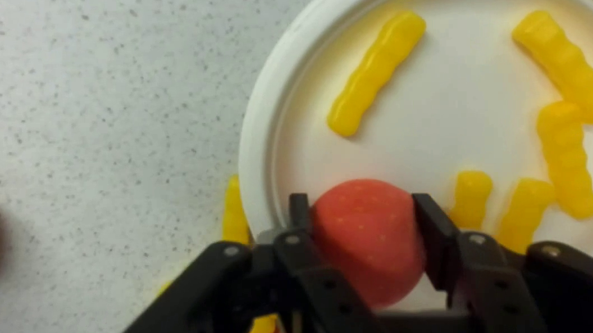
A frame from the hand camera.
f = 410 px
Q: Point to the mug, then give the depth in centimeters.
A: I don't see a mug.
Q: What depth would a depth sensor at the camera report for the white plate @ column 441, row 94? Reply in plain English.
A: The white plate @ column 441, row 94 is at a depth of 16.8 cm.
Q: camera to the spot at column 450, row 20 longer than camera to the spot at column 312, row 237? (yes/no)
A: yes
Q: In this picture, how far from the camera is the spot at column 576, row 263? Reply in plain English.
A: The distance from the camera to the spot at column 576, row 263 is 11.4 cm.
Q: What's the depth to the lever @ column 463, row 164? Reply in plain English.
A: I don't see the lever anywhere in the frame.
